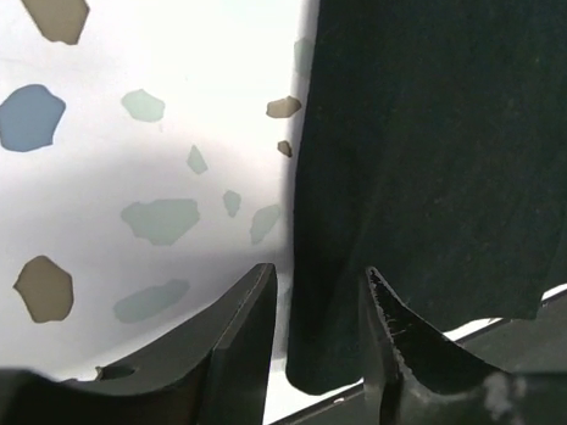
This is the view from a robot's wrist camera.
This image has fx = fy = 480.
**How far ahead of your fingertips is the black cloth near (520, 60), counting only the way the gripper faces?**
For the fingertips to be even with the black cloth, the arm must advance 6.2 cm.

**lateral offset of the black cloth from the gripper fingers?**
Relative to the jaws, the side-to-side position of the black cloth is 7.0 cm right.

